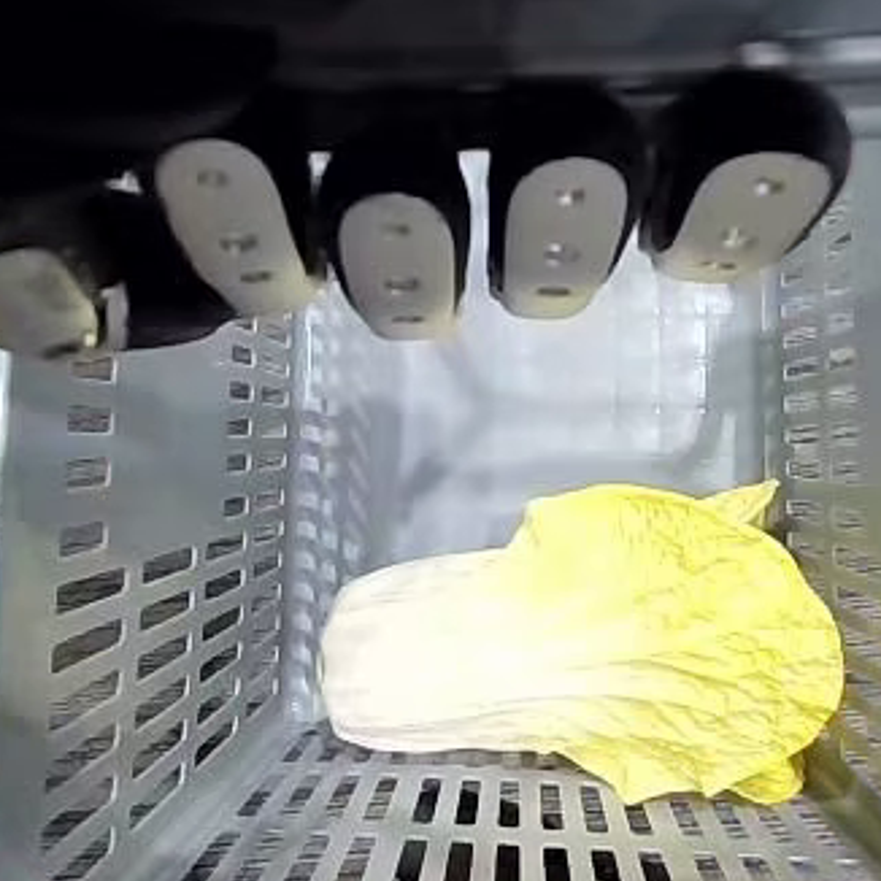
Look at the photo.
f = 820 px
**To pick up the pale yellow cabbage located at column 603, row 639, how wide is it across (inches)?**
about 3.8 inches

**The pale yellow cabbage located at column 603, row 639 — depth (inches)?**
about 11.8 inches

